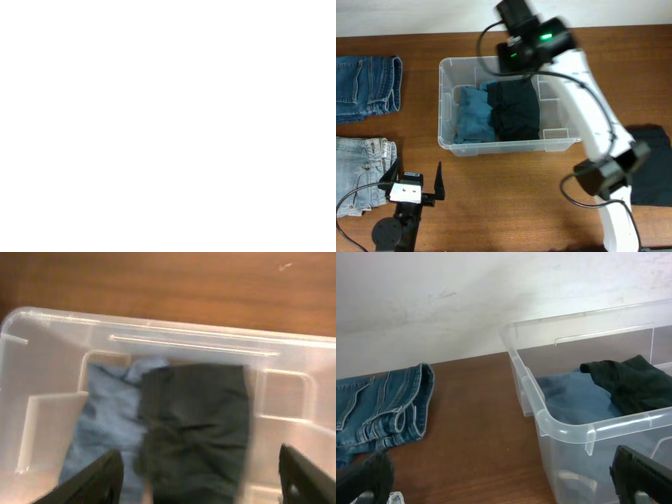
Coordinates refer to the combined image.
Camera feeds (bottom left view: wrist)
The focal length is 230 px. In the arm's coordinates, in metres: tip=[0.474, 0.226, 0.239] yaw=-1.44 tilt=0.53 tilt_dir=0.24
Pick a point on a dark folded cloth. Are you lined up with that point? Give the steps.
Dark folded cloth: at (194, 426)
Going straight down, the gripper lands at: (202, 418)
Error right in the picture ≈ -0.011 m
Error up in the picture ≈ -0.011 m
Picture right, in the arm's axes = (cos(yaw), sin(yaw)) = (cos(-1.44), sin(-1.44)) = (0.130, -0.991)
Picture up, in the arm's axes = (-sin(yaw), cos(yaw)) = (0.991, 0.130)
Move = error right · picture right + error up · picture up = -0.011 · (0.130, -0.991) + (-0.011) · (0.991, 0.130) = (-0.012, 0.009) m
New position = tip + move = (0.474, 0.226) + (-0.012, 0.009) = (0.462, 0.235) m
Distance to move = √((-0.012)² + 0.009²) = 0.015 m
Lined up (within 0.02 m)? 0.015 < 0.02, so yes
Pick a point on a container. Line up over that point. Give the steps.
Container: at (201, 335)
Going straight down, the gripper lands at: (202, 418)
Error right in the picture ≈ 0.000 m
Error up in the picture ≈ 0.088 m
Picture right, in the arm's axes = (cos(yaw), sin(yaw)) = (cos(-1.44), sin(-1.44)) = (0.130, -0.991)
Picture up, in the arm's axes = (-sin(yaw), cos(yaw)) = (0.991, 0.130)
Move = error right · picture right + error up · picture up = 0.000 · (0.130, -0.991) + 0.088 · (0.991, 0.130) = (0.087, 0.011) m
New position = tip + move = (0.474, 0.226) + (0.087, 0.011) = (0.561, 0.237) m
Distance to move = √(0.087² + 0.011²) = 0.088 m
Lined up to begin with (within 0.02 m)? 0.088 ≥ 0.02, so no
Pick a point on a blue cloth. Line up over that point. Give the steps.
Blue cloth: at (103, 426)
Going straight down, the gripper lands at: (202, 418)
Error right in the picture ≈ -0.132 m
Error up in the picture ≈ -0.011 m
Picture right, in the arm's axes = (cos(yaw), sin(yaw)) = (cos(-1.44), sin(-1.44)) = (0.130, -0.991)
Picture up, in the arm's axes = (-sin(yaw), cos(yaw)) = (0.991, 0.130)
Move = error right · picture right + error up · picture up = -0.132 · (0.130, -0.991) + (-0.011) · (0.991, 0.130) = (-0.028, 0.129) m
New position = tip + move = (0.474, 0.226) + (-0.028, 0.129) = (0.446, 0.355) m
Distance to move = √((-0.028)² + 0.129²) = 0.132 m
Lined up to begin with (within 0.02 m)? 0.132 ≥ 0.02, so no
